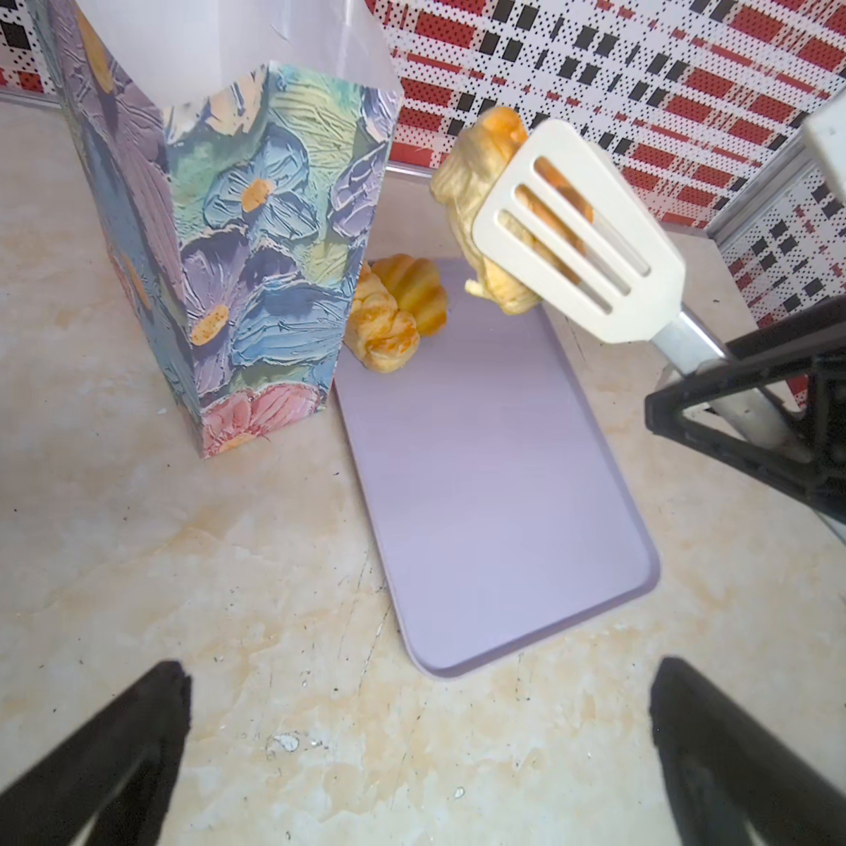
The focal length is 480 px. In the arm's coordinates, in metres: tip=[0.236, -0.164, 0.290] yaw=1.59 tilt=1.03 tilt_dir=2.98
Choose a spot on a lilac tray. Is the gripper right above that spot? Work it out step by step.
Lilac tray: at (515, 544)
Going straight down, the gripper lands at: (297, 716)
Gap right in the image ≈ 0.177 m
Gap up in the image ≈ 0.124 m
Image right, in the arm's axes = (cos(yaw), sin(yaw)) = (cos(1.59), sin(1.59)) = (-0.019, 1.000)
Image up, in the arm's axes = (-sin(yaw), cos(yaw)) = (-1.000, -0.019)
Move = gap right × image right + gap up × image up = 0.177 × (-0.019, 1.000) + 0.124 × (-1.000, -0.019) = (-0.127, 0.175) m
New position = tip + move = (0.236, -0.164) + (-0.127, 0.175) = (0.109, 0.011) m
Length of the move = √((-0.127)² + 0.175²) = 0.216 m
Lined up (within 0.02 m)? 0.216 ≥ 0.02, so no
